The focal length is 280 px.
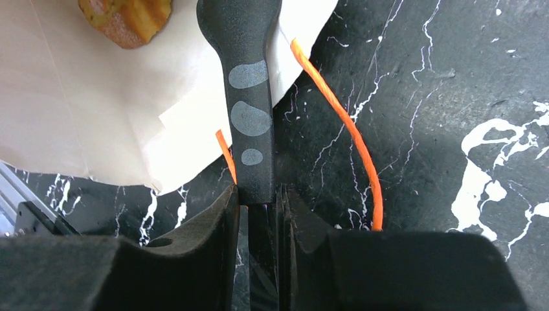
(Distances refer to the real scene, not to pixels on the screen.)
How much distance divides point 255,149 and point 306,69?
0.05 meters

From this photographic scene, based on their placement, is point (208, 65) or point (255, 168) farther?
point (208, 65)

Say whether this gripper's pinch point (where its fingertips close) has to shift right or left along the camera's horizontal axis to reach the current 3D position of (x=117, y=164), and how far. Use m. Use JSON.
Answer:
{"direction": "left", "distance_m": 0.089}

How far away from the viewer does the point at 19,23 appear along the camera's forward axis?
0.16 metres

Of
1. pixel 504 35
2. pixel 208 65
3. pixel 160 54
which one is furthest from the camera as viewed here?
pixel 160 54

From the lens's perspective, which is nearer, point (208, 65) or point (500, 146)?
point (500, 146)

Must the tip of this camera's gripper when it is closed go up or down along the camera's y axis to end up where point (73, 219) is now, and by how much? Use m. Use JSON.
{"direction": "down", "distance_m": 0.047}

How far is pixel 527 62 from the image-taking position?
0.11 m

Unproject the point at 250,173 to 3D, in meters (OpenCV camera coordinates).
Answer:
(-0.012, 0.008, 0.140)

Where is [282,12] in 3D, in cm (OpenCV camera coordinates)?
(0.4, -7.3, 14.0)

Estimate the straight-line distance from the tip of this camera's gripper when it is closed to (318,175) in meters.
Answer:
0.04

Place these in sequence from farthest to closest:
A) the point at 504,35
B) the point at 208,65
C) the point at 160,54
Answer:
1. the point at 160,54
2. the point at 208,65
3. the point at 504,35

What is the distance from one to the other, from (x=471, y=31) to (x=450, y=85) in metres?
0.02

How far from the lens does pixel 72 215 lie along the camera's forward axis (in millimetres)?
294

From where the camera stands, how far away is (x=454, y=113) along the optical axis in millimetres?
127

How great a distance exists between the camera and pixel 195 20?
0.20 m

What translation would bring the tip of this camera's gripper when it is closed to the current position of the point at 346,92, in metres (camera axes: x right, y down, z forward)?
(0.047, -0.052, 0.002)

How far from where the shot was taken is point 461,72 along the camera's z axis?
0.12m

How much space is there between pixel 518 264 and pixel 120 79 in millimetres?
270

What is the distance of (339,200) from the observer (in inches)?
6.08

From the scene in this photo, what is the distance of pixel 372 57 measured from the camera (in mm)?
144

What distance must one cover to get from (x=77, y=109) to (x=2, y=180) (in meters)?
0.35

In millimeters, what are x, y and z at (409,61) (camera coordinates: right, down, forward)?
(66, -47, 136)

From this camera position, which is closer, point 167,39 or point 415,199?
point 415,199

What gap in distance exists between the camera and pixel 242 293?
0.19m

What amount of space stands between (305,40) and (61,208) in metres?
0.32
